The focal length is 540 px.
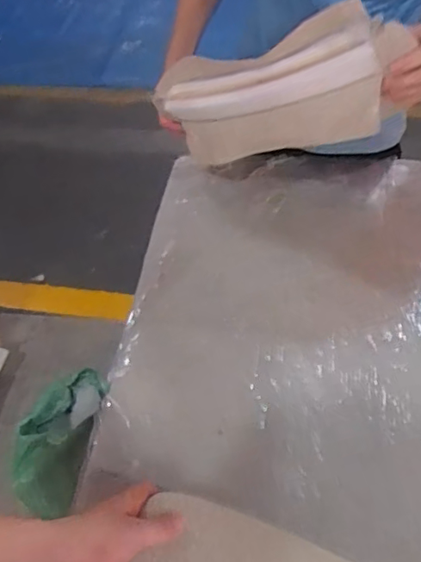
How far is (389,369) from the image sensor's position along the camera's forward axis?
0.772 meters

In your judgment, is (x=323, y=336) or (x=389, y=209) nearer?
(x=323, y=336)

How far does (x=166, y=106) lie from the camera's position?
93.8cm

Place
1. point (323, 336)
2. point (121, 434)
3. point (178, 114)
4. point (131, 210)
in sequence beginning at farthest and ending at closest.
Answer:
point (131, 210)
point (178, 114)
point (323, 336)
point (121, 434)

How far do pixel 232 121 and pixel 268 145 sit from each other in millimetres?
73

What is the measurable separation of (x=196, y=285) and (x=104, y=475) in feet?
1.045

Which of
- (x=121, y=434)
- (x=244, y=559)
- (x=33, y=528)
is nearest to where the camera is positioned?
(x=33, y=528)

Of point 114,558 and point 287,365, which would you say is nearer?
point 114,558

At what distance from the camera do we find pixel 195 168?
106.2 cm

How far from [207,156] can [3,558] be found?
0.711m

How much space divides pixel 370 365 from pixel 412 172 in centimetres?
44.6

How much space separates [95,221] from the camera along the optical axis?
211.9 centimetres

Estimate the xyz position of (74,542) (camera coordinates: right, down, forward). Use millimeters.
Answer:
(-120, 230, 485)

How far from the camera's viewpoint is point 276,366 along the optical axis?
0.777 m

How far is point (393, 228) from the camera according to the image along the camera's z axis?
94.9 centimetres

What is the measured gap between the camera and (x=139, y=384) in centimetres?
76.8

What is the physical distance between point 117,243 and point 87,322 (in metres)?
0.398

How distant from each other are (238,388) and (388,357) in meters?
0.221

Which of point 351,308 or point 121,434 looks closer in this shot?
point 121,434

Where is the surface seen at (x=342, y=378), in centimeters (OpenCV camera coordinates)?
(18.3, 13.5, 76.4)

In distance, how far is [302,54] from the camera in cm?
76.7

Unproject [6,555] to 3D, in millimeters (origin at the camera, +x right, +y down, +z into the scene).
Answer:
(-170, 227, 456)

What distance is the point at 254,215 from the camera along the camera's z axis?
975 millimetres
